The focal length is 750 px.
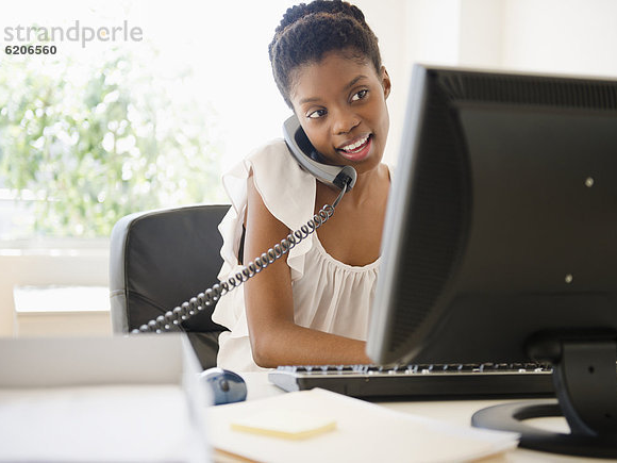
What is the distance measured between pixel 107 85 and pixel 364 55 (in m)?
1.70

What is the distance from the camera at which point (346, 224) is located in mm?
1604

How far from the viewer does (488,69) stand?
74 centimetres

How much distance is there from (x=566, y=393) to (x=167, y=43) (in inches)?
99.6

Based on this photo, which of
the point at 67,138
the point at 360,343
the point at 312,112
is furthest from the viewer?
the point at 67,138

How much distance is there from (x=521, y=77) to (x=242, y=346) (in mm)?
959

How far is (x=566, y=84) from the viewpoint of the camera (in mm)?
766

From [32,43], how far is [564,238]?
2.59 metres

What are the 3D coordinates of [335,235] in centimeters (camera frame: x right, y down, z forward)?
(6, 1, 158)

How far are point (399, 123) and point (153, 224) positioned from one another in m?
1.89

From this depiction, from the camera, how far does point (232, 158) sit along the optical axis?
3100 mm

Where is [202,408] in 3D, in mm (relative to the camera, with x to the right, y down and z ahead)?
(-57, 95, 404)

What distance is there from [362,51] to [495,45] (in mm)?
1638

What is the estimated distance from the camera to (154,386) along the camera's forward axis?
1.62ft

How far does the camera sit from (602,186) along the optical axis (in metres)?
0.77

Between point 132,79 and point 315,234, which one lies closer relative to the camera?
point 315,234

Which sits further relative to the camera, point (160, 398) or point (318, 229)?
point (318, 229)

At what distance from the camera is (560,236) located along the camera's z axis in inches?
30.1

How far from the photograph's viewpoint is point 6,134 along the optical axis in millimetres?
2884

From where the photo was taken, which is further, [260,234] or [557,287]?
[260,234]

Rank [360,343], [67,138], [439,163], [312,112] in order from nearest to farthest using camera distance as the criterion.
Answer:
1. [439,163]
2. [360,343]
3. [312,112]
4. [67,138]

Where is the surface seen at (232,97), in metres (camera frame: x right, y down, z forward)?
(-0.31, -0.55, 3.09)

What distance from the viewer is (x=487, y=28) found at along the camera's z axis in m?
2.94
